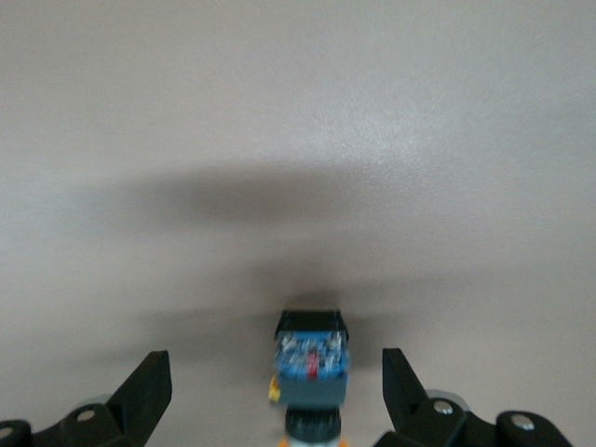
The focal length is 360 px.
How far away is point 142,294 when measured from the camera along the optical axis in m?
0.196

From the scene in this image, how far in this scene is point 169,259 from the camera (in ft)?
0.633

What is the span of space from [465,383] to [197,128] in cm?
19.8

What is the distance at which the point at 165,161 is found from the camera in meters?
0.185

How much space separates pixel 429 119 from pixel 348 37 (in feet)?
0.184

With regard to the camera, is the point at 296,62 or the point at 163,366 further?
the point at 296,62

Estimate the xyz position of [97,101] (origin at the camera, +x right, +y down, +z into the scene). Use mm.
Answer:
(-103, -63, 182)

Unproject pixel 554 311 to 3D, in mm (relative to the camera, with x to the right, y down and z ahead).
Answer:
(136, 46, 190)

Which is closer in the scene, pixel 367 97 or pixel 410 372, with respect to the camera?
pixel 410 372

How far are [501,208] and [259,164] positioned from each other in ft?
0.413

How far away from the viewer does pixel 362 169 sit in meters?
0.183

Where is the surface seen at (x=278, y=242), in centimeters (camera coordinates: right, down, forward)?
(-1.1, 0.9, 19.0)

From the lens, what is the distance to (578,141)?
177mm

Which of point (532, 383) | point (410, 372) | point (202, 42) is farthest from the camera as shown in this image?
point (532, 383)

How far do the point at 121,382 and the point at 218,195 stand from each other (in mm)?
123

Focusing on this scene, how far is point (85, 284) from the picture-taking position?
0.197m

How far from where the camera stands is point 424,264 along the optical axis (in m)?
0.189

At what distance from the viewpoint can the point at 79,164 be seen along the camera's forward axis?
187 mm

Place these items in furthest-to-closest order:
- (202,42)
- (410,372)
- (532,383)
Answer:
(532,383) → (202,42) → (410,372)

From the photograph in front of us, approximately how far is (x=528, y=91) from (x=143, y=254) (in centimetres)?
21.3

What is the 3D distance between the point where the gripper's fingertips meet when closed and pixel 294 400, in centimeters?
2.8

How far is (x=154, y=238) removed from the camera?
19.2 cm

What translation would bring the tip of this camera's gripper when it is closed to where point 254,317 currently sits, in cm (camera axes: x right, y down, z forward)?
(-1.4, -0.9, 3.3)

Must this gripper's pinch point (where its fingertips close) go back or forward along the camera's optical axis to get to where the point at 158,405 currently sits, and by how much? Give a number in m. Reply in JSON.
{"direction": "back", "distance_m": 0.027}

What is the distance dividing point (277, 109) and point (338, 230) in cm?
6.9

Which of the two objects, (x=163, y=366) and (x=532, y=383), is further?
(x=532, y=383)

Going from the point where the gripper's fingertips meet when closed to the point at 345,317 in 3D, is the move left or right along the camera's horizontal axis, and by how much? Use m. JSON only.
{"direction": "right", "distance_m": 0.035}
